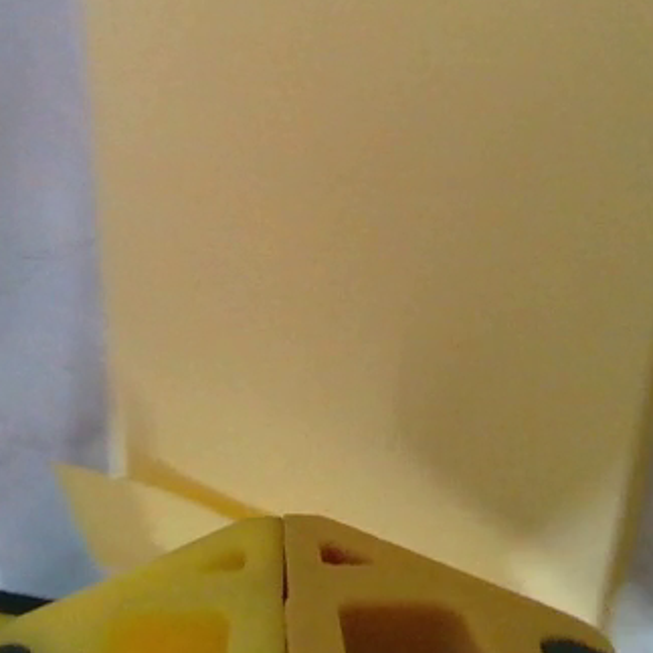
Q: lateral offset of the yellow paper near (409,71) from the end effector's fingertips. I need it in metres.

0.015 meters right

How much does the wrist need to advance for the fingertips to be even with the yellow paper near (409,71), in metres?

around 0.028 meters

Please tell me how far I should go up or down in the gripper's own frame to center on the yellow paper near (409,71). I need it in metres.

0.051 meters up

